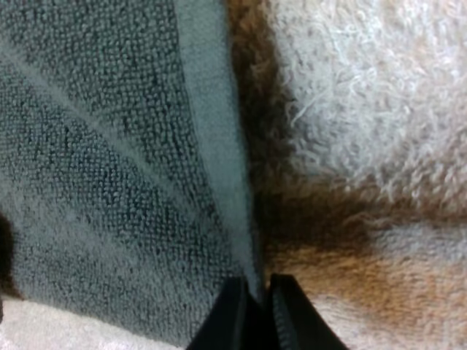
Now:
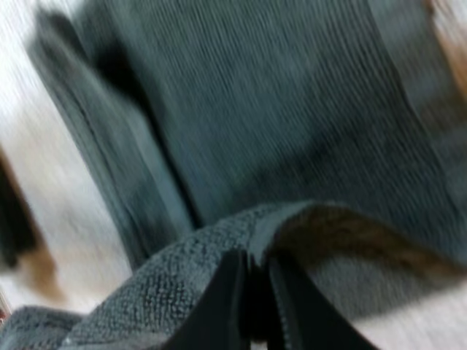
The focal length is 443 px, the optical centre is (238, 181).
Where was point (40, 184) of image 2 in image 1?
out of view
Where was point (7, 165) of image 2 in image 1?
out of view
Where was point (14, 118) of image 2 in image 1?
out of view
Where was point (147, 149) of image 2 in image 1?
out of view
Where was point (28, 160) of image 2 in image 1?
out of view
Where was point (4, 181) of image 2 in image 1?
out of view
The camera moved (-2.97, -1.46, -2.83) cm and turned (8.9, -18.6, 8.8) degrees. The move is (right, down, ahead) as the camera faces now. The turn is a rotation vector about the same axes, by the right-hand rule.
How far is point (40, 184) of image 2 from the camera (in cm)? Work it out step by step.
Same point in image 1: out of view, so can't triangulate
Estimated depth ≈ 35.3 cm
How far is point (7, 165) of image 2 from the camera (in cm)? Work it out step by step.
Same point in image 1: out of view, so can't triangulate
Estimated depth ≈ 38.1 cm
